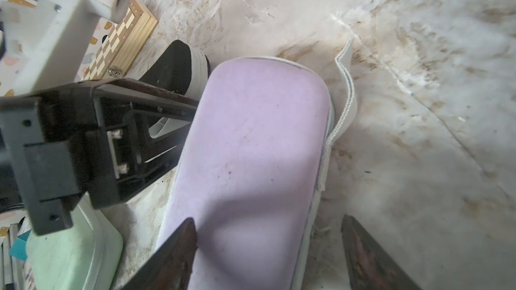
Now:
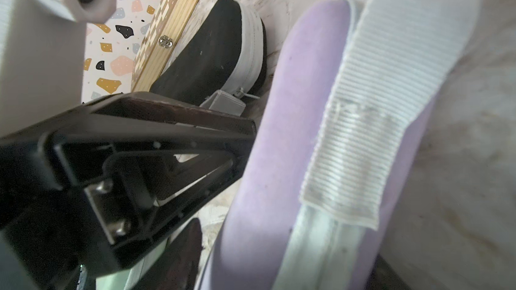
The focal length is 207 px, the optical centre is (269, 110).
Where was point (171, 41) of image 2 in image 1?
[120, 71]
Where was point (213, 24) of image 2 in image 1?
[169, 60]
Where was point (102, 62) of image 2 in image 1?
hidden
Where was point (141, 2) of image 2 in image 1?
hidden
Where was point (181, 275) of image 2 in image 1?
on the gripper
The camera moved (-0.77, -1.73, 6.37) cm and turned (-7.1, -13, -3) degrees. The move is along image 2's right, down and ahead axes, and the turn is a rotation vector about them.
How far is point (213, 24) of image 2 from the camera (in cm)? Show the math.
Match in image 1: (169, 60)
Lens distortion: small, but non-square pixels can throw off triangulation
Estimated depth ≈ 16.1 cm
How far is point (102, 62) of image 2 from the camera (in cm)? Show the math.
Match in image 1: hidden, so can't triangulate
Estimated depth ≈ 57.3 cm
